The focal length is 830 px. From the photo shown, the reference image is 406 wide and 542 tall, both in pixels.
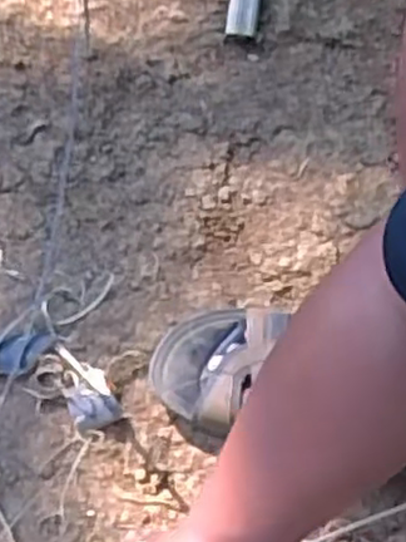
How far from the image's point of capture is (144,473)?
2.237ft

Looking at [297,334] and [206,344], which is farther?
[206,344]

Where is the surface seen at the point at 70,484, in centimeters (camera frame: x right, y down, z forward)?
(-10.5, 16.9, 67.2)

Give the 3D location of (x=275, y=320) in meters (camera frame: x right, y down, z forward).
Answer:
(0.060, 0.041, 0.694)

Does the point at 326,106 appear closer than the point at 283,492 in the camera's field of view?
No

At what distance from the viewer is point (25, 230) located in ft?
2.450

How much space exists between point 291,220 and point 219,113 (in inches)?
5.10

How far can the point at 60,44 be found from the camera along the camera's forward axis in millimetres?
822

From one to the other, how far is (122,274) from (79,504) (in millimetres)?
195

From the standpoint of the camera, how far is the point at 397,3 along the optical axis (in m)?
0.886

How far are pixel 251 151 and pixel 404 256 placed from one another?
1.483ft

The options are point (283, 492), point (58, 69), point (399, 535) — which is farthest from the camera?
point (58, 69)

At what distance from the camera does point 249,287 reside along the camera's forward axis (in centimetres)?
73.3

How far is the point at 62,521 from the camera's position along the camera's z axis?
2.173 ft

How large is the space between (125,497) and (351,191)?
1.098 feet

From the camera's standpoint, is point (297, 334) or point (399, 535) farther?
point (399, 535)

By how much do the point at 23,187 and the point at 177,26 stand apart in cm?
23.6

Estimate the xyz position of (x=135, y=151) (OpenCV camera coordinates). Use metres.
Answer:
(-0.062, -0.112, 0.773)

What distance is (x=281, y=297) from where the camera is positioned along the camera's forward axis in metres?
0.727

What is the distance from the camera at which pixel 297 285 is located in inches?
28.79

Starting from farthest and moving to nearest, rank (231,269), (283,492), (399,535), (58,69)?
(58,69), (231,269), (399,535), (283,492)

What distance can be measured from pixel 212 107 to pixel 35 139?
17.0cm

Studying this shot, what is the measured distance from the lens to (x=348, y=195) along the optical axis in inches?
30.07
